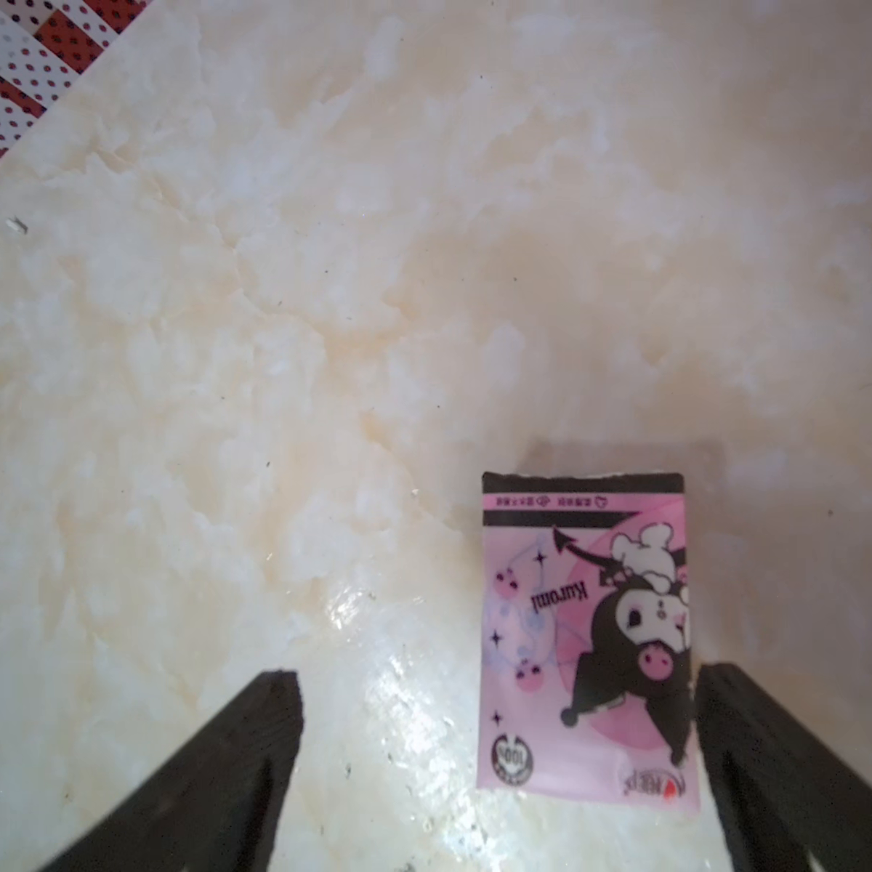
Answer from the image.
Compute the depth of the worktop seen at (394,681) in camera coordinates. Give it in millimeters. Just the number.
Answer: 153
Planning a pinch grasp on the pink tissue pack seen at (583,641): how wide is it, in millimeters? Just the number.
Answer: 50
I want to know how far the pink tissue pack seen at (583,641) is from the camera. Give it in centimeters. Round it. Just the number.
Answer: 12
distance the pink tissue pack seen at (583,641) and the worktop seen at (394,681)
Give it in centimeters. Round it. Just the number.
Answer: 7
